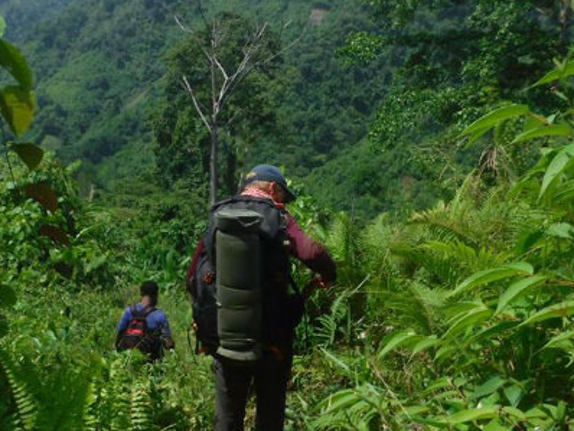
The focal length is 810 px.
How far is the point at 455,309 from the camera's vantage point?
1.66 m

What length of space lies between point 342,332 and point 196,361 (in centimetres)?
99

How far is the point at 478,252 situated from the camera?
3691 mm

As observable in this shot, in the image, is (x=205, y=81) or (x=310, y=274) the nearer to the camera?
(x=310, y=274)

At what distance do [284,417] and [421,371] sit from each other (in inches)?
35.4

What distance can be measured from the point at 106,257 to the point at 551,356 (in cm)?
923

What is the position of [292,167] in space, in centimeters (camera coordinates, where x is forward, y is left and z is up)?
(5878, -36, 346)

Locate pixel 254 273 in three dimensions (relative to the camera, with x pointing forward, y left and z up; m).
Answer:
(3.22, 0.13, -0.23)

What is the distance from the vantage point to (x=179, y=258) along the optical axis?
13.4 metres

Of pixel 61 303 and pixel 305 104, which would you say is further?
pixel 305 104

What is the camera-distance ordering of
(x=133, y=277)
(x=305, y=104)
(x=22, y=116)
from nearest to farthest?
(x=22, y=116) → (x=133, y=277) → (x=305, y=104)

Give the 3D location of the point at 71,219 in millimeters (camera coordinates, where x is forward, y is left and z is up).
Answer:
(11261, 3017, -60)

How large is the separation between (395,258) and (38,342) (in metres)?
2.17

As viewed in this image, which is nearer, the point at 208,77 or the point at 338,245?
the point at 338,245

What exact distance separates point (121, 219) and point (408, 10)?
26.3 feet

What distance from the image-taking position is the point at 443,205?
198 inches

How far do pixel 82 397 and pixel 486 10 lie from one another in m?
17.2

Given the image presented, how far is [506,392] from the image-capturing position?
1.70m

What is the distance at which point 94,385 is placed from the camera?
10.1ft

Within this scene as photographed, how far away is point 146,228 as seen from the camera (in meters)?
16.7

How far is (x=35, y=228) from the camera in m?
8.67

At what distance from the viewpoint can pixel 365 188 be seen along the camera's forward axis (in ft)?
116

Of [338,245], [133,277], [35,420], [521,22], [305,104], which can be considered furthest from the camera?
[305,104]
